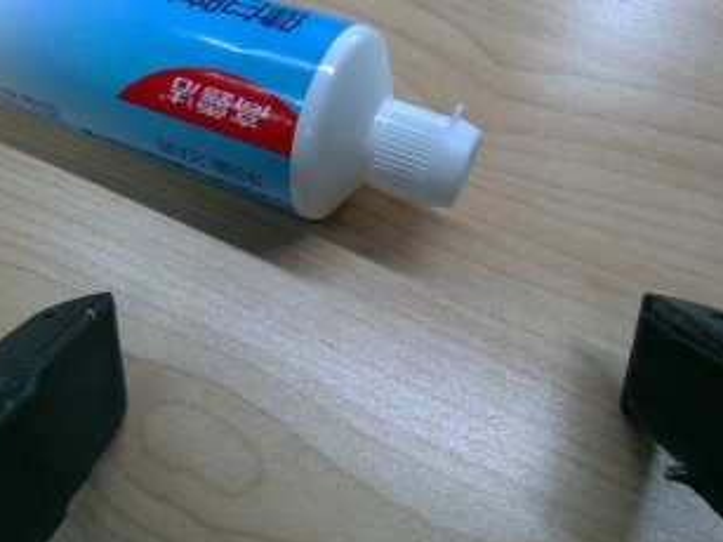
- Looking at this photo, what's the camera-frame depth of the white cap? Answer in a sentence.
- The scene depth at the white cap is 9.1 cm.
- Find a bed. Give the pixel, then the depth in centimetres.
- I can't tell, because I don't see any bed.
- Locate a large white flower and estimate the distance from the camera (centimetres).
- I'd need a view that shows the large white flower, and this one doesn't.
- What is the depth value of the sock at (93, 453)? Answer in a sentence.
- I can't see the sock here.
